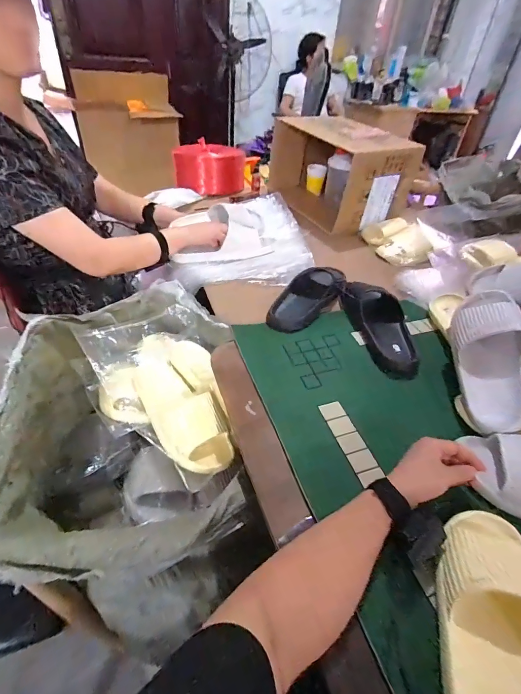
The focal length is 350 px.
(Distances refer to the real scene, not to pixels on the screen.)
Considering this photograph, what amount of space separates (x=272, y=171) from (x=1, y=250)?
2.890ft

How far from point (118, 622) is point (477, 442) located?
615 mm

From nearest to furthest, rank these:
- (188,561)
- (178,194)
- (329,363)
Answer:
(188,561) → (329,363) → (178,194)

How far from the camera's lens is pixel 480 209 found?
3.738 ft

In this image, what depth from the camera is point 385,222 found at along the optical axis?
108.1cm

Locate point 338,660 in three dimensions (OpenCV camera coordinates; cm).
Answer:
(7.9, 31.9, 35.8)

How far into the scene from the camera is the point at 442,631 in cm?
36.9

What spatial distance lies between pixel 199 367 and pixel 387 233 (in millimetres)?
694

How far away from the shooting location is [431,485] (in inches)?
18.37

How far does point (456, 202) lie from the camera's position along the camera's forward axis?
1.262 meters

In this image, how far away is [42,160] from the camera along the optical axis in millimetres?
718

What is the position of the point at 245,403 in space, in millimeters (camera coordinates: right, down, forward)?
(-25, 93, 571)

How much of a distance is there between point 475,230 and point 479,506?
1025mm

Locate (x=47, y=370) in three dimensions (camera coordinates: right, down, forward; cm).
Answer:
(-39.4, 4.3, 65.2)

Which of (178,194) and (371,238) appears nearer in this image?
(371,238)

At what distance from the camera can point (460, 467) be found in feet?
1.527

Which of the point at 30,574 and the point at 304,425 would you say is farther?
the point at 304,425

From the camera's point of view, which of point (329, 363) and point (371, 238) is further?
point (371, 238)

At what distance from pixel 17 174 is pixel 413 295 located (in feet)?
2.804

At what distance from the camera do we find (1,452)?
1.581ft

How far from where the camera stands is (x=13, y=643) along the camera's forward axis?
541 mm

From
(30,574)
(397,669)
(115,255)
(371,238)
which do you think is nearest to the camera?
(397,669)

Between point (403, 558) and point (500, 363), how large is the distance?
1.158ft
